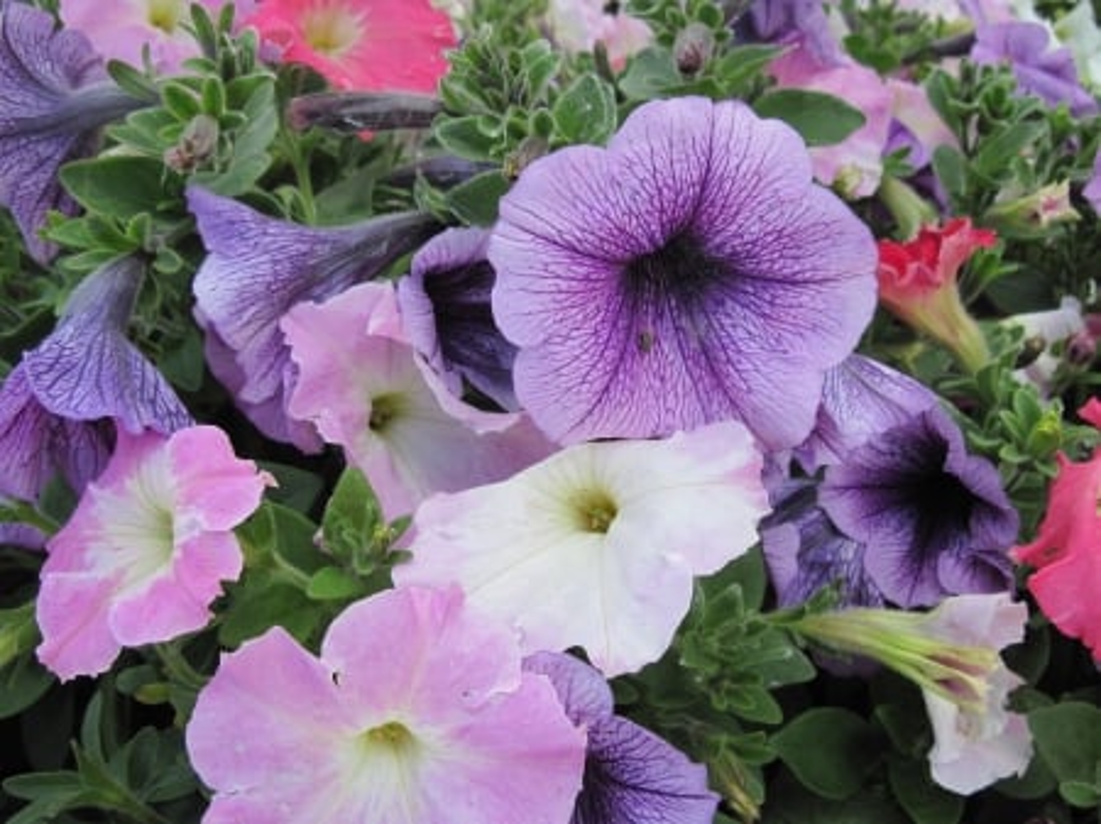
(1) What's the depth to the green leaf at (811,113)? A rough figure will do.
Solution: ~0.51 m
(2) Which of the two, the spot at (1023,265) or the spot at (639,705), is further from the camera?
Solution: The spot at (1023,265)
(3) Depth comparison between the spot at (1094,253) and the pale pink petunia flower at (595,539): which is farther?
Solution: The spot at (1094,253)
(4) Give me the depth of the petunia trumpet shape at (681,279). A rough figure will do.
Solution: ~0.45 m
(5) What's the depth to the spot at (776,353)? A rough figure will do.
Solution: ~0.44 m
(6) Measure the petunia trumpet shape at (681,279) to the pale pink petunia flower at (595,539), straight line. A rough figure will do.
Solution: ~0.06 m
